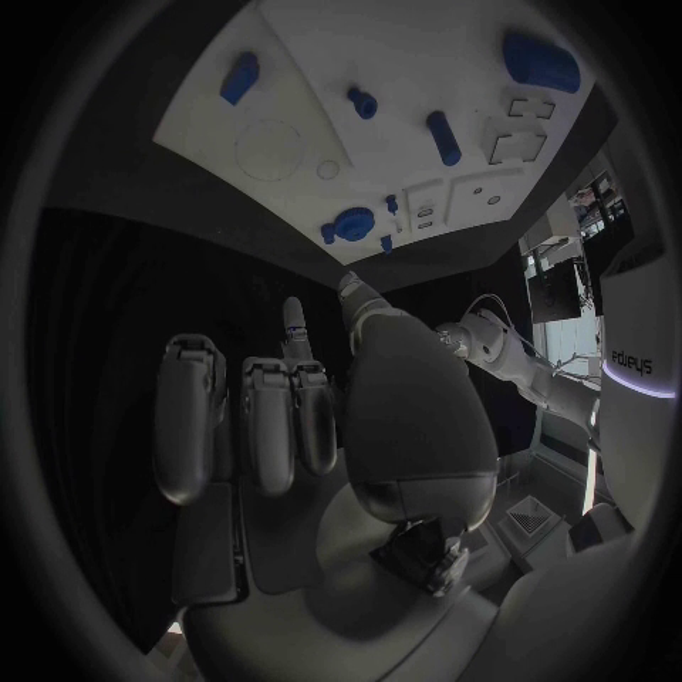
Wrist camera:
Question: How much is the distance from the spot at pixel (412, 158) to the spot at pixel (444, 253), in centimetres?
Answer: 35.2 cm.

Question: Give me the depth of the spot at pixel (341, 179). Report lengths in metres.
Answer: 0.187 m.

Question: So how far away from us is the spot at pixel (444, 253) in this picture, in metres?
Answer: 0.443 m.

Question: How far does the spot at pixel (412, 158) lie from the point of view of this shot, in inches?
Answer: 6.3 in.

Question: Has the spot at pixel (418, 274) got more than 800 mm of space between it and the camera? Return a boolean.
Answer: False

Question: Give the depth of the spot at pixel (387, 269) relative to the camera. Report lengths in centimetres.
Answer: 50.8 cm.

